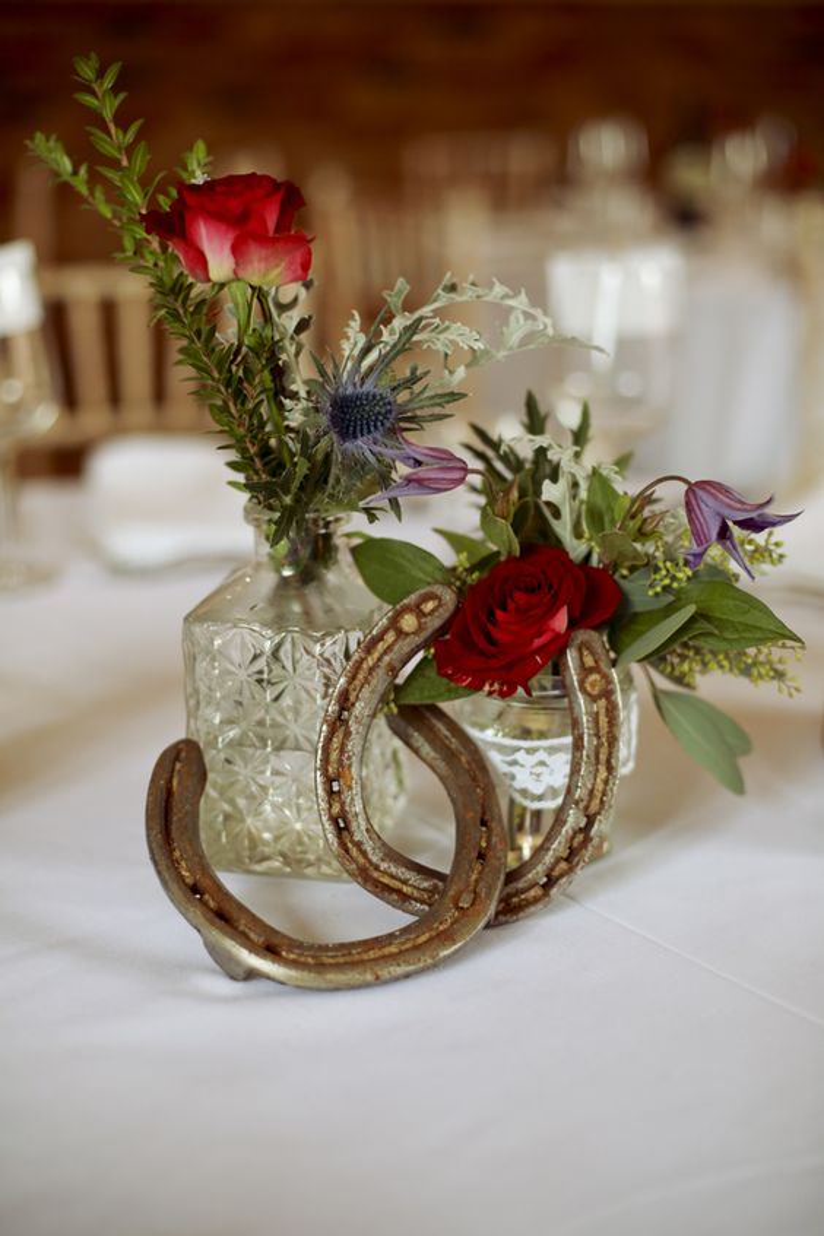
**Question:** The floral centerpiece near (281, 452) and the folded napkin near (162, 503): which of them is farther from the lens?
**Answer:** the folded napkin

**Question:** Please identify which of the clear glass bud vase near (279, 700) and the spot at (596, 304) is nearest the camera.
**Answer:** the clear glass bud vase near (279, 700)

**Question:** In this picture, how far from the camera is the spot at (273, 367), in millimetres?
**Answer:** 758mm

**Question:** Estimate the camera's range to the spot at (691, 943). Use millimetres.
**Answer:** 762mm

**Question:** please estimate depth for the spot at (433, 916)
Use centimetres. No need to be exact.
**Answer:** 74cm

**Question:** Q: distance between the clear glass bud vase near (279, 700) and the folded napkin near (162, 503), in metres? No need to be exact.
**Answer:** 0.48m

